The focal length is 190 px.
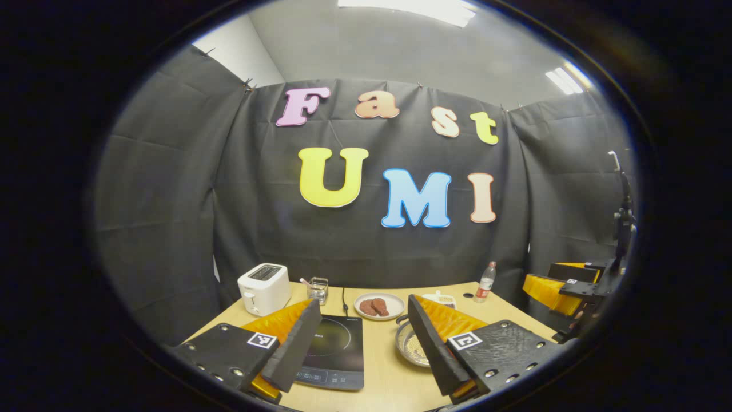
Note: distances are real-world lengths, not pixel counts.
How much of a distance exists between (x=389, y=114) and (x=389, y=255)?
34.43 inches

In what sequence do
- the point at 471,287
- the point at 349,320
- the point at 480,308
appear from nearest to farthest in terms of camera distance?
the point at 349,320 < the point at 480,308 < the point at 471,287

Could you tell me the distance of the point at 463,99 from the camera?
92.2 cm

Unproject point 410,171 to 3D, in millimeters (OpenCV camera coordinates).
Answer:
(227, -222, 906)

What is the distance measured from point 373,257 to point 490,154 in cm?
103.3

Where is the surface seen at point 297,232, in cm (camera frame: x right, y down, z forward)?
(-35.1, 13.2, 88.0)

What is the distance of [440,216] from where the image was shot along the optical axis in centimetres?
91.7

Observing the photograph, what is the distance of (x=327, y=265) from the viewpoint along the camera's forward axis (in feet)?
2.927

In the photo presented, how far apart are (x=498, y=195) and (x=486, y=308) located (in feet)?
2.496

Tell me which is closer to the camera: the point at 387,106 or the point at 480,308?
the point at 480,308

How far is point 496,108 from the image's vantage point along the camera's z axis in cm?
93.5

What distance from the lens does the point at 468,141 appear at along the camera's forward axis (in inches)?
36.30

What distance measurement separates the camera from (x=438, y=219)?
916 mm

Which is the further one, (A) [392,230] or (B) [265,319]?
(A) [392,230]

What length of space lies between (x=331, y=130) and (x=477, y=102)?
1089 mm

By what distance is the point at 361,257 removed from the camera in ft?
2.960

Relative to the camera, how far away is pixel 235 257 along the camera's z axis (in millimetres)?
850

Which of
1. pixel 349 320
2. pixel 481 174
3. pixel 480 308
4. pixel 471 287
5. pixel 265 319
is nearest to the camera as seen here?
pixel 265 319

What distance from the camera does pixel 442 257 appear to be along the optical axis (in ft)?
3.023

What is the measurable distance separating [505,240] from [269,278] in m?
1.324

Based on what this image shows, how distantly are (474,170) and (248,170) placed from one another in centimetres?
131.3

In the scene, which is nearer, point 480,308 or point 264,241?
point 480,308

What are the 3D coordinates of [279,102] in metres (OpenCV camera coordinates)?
(-0.546, -0.767, 0.861)
